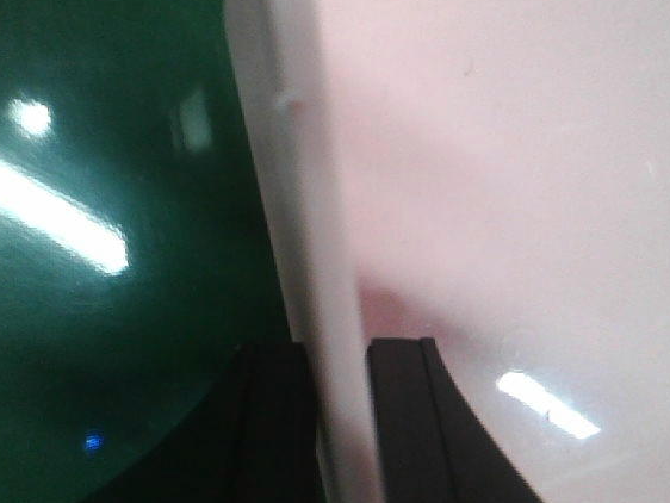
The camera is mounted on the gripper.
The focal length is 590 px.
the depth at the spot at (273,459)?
8.3 cm.

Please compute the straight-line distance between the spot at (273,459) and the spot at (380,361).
2.6 cm.

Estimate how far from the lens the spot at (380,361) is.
10.0 cm.

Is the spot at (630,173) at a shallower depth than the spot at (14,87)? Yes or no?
No.

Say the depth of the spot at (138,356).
21.2 cm.

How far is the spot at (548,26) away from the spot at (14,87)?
18.6 cm.

